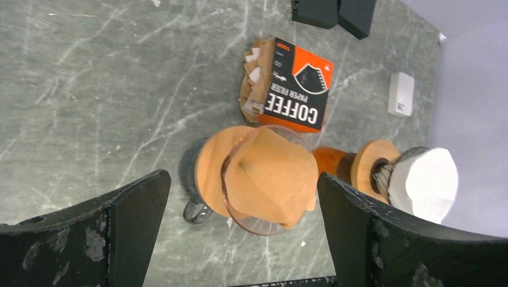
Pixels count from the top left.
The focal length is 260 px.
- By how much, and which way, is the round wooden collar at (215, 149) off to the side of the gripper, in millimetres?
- Best guess: 41 mm left.
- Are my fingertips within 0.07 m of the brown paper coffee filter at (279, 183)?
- no
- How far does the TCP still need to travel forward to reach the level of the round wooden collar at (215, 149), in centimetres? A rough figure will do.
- About 12 cm.
